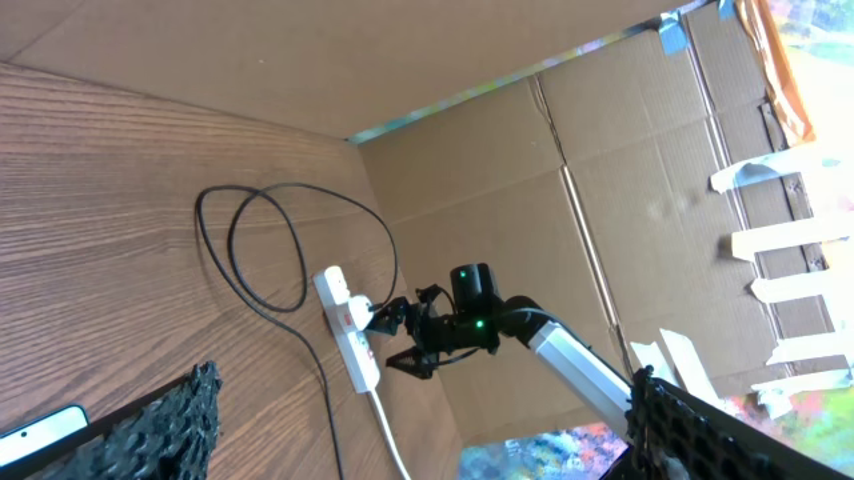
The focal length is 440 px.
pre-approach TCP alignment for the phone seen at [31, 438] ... Left by 25.9cm and down by 16.8cm
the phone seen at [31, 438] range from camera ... 28.1cm
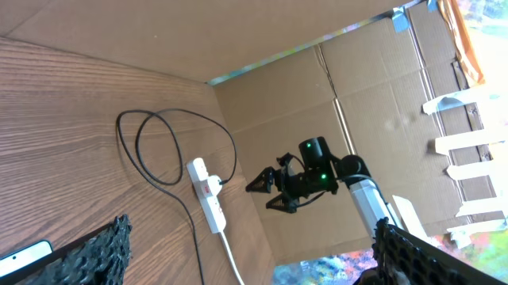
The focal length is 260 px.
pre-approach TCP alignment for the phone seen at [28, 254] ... Left by 25.7cm and down by 17.0cm
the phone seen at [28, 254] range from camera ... 29.1cm
